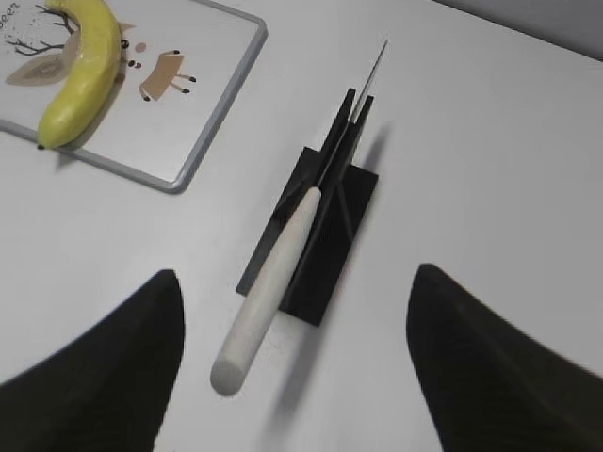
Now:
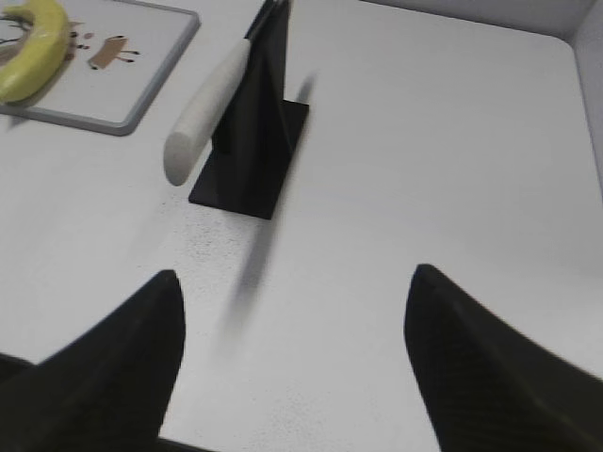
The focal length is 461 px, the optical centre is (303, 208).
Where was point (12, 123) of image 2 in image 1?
[60, 162]
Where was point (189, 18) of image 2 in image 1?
[256, 28]
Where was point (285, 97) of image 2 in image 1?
[353, 157]
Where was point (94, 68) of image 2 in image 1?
[147, 98]
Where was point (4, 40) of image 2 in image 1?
[49, 46]
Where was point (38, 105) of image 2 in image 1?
[86, 147]
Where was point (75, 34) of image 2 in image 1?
[126, 43]
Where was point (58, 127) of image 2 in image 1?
[107, 176]
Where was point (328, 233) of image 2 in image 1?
[377, 351]
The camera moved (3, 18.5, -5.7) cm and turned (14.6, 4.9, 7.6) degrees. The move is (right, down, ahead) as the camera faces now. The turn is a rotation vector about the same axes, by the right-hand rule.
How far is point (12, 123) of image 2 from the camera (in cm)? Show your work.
Match in image 1: (60, 162)
Lens distortion: small
Corrected for the turn = (60, 162) rotated by (-14.6, -4.9, -7.6) degrees = (6, 318)
Shift in y = 318 - 123 = 195 px
Pixels from centre = 318 - 208 = 110 px
Depth = (focal length * move down - pixels from centre * move ahead) / shift = (461 * 18.5 - 110 * (-5.7)) / 195 = (8528.5 - (-627)) / 195 = 9155.5 / 195 = 47.0 cm
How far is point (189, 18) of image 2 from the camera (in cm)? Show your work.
Match in image 1: (256, 28)
Lens distortion: small
Corrected for the turn = (256, 28) rotated by (-14.6, -4.9, -7.6) degrees = (205, 162)
Shift in y = 162 - 18 = 144 px
Pixels from centre = 162 - 208 = -46 px
Depth = (focal length * move down - pixels from centre * move ahead) / shift = (461 * 18.5 - (-46) * (-5.7)) / 144 = (8528.5 - 262.2) / 144 = 8266.3 / 144 = 57.4 cm
